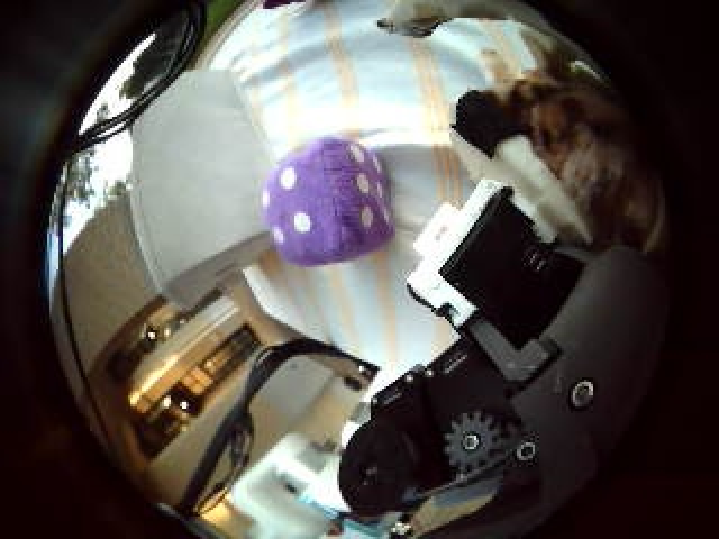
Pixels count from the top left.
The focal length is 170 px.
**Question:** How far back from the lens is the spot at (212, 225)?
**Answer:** 11.5 centimeters

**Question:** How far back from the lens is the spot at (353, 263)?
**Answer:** 18.1 centimeters

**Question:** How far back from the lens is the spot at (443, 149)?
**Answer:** 8.9 centimeters

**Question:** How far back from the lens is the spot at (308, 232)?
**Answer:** 8.6 centimeters

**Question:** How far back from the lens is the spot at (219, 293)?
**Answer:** 503.1 centimeters

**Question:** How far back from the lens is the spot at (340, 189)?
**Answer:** 7.4 centimeters

